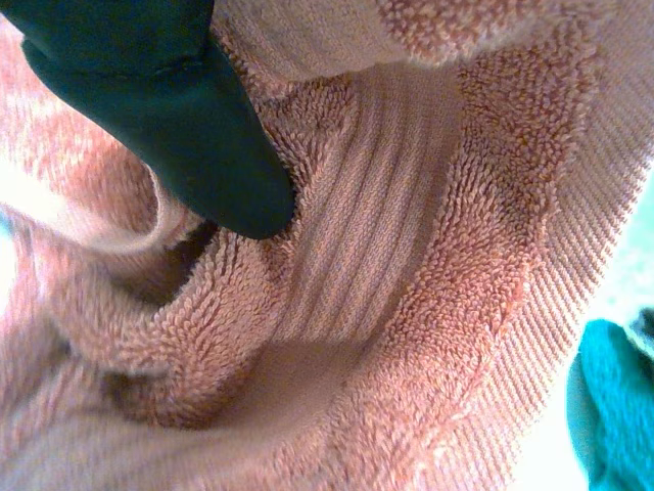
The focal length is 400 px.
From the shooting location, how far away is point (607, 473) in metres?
0.214

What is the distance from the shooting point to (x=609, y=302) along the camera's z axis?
20.56 inches

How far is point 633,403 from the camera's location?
0.218m

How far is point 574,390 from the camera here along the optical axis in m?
0.280

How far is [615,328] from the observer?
1.063ft

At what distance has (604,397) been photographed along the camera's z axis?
0.234 m

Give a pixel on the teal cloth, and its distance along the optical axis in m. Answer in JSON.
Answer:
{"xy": [613, 400], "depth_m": 0.226}

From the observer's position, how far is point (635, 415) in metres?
0.209

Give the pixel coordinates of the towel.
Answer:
[409,308]

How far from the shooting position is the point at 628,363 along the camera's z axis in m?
0.258

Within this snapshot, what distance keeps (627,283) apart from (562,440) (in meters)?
0.386

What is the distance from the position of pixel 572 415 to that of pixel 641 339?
7.8 centimetres

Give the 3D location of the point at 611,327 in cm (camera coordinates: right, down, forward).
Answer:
(23.8, 7.1, 32.9)

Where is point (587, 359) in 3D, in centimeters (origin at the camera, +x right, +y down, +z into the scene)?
(19.1, 8.5, 29.0)
